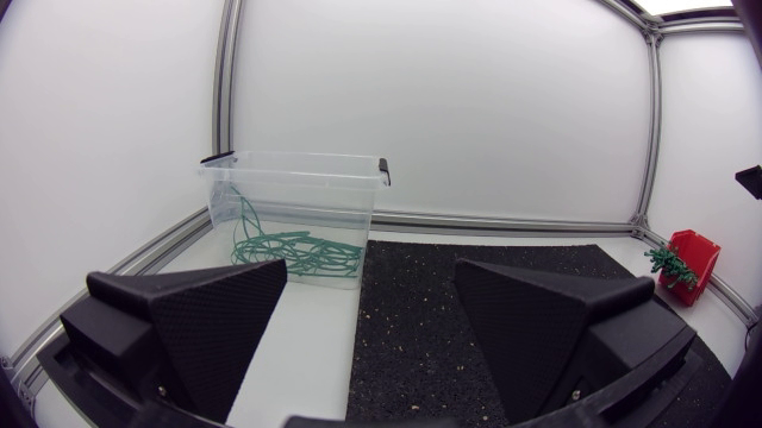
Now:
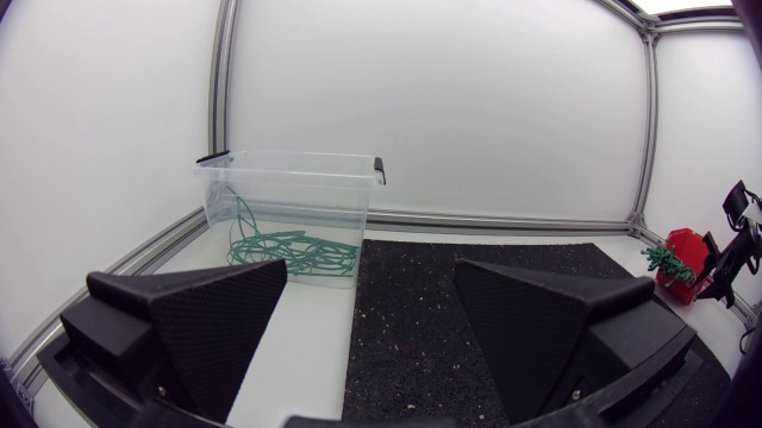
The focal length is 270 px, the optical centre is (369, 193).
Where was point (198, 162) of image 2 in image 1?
[202, 162]
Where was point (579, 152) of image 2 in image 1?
[582, 153]
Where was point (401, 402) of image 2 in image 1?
[405, 403]
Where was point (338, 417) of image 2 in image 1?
[342, 418]
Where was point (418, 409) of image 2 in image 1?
[422, 410]
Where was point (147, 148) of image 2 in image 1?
[151, 148]
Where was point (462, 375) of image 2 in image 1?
[466, 376]
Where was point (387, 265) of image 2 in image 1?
[391, 266]
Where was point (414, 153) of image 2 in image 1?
[419, 155]
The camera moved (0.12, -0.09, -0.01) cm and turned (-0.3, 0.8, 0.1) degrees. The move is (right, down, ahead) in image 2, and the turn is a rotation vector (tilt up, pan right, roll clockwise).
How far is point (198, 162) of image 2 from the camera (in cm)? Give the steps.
In image 1: (202, 162)
Lens distortion: too large to triangulate
Depth ≈ 36.3 cm
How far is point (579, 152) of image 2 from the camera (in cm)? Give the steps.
In image 1: (582, 153)
Lens distortion: too large to triangulate
Depth ≈ 59.4 cm
